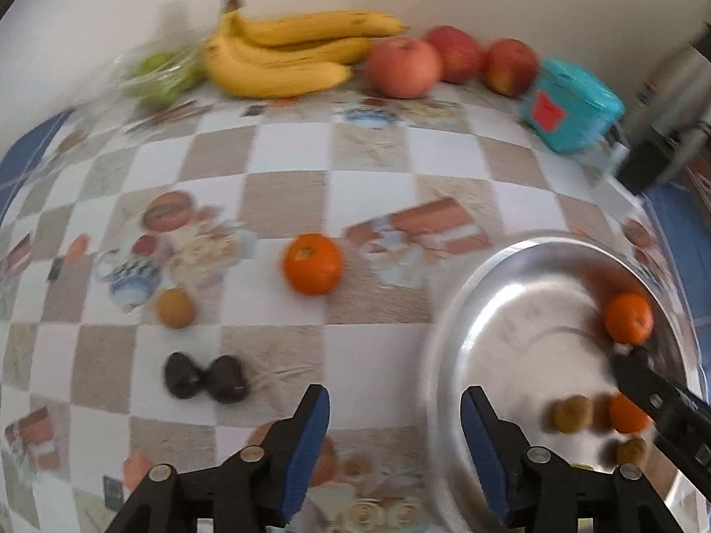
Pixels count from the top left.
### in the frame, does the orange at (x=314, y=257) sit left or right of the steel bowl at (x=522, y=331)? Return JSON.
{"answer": "left"}

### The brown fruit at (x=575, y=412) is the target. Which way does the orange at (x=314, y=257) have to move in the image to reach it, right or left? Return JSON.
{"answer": "right"}

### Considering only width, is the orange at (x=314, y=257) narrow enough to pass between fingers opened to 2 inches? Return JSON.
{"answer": true}

